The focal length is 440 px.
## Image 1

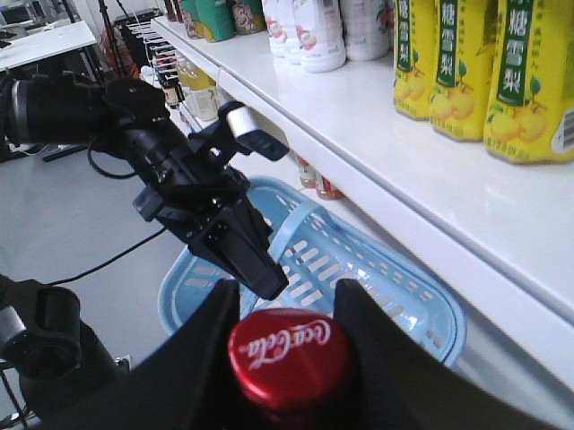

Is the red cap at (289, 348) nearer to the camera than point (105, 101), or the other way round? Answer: The red cap at (289, 348)
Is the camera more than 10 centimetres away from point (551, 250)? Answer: Yep
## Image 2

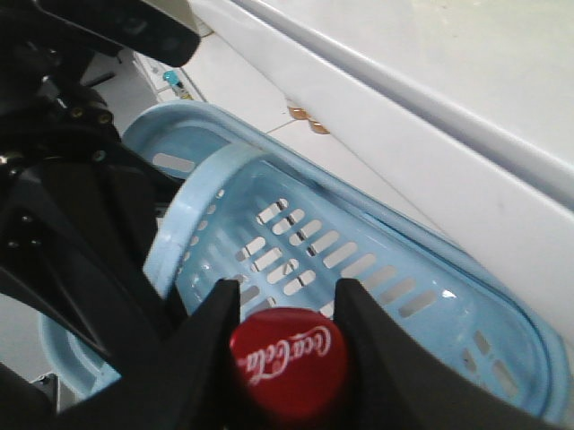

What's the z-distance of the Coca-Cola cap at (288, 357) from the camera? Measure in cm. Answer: 9.4 centimetres
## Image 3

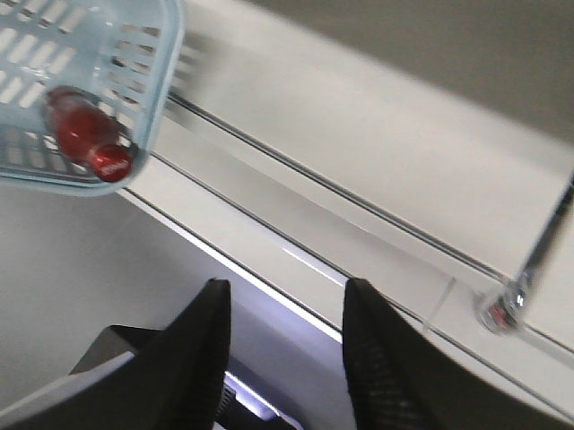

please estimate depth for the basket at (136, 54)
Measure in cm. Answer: 41.4 centimetres
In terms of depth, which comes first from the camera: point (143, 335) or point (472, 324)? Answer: Point (472, 324)
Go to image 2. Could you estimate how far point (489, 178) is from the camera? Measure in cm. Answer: 13.5 centimetres
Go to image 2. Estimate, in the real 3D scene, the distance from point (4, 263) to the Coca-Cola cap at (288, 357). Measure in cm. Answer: 11.8 centimetres
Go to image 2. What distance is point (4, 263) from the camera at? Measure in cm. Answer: 15.6 centimetres
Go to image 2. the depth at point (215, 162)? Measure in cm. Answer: 15.8 centimetres
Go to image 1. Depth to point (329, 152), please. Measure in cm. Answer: 45.4 centimetres
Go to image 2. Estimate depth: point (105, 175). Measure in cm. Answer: 17.5 centimetres
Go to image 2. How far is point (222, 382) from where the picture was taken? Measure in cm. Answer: 9.0 centimetres
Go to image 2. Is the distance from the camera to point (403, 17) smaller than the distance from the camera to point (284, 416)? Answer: Nope
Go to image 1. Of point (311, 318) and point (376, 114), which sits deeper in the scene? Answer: Point (376, 114)
